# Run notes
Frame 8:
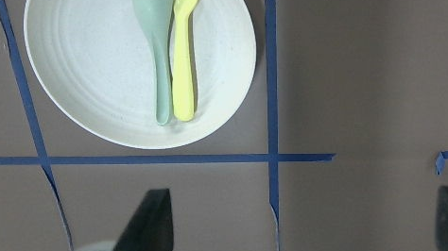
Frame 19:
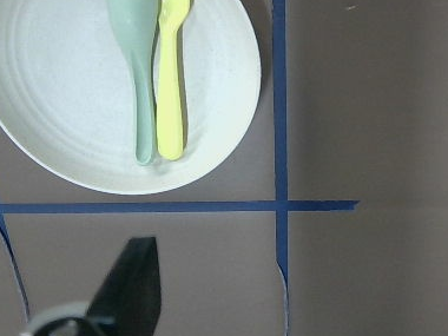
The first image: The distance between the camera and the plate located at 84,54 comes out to 16in.
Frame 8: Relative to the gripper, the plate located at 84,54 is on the left.
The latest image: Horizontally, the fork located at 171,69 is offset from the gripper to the left.
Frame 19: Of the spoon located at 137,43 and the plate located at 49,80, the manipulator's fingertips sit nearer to the spoon.
